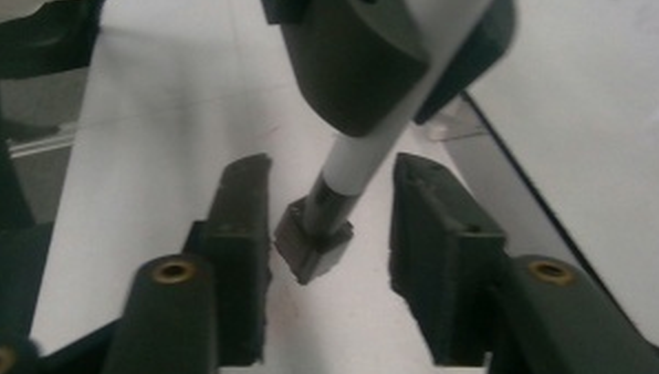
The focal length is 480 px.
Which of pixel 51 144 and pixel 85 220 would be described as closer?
pixel 85 220

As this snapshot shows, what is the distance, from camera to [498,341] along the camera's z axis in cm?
7.6

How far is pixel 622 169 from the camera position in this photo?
174 millimetres

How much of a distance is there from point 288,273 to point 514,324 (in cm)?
15.1

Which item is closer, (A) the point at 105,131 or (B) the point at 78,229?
(B) the point at 78,229

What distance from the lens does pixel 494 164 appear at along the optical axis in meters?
0.244

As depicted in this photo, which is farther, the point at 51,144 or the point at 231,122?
the point at 51,144

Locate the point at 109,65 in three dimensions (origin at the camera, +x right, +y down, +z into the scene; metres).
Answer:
(-0.157, -0.087, 0.328)

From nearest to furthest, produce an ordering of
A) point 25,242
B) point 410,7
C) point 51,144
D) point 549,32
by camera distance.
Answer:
1. point 410,7
2. point 549,32
3. point 25,242
4. point 51,144

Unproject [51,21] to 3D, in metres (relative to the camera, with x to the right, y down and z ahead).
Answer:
(-0.220, -0.131, 0.357)

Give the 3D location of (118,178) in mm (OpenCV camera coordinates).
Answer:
(-117, -5, 258)

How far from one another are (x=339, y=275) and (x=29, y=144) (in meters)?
1.525

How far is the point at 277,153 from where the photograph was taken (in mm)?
261

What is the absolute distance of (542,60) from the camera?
0.211m

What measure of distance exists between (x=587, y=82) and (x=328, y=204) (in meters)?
0.137

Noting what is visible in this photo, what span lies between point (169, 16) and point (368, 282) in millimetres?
276

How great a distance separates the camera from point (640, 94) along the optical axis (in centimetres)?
17.8

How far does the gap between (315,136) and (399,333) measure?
4.68 inches

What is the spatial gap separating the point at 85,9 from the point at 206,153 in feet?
0.651

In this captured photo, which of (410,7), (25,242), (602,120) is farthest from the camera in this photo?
(25,242)

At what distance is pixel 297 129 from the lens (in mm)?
272

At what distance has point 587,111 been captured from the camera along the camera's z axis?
18.9 cm

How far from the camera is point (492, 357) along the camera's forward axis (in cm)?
7.9
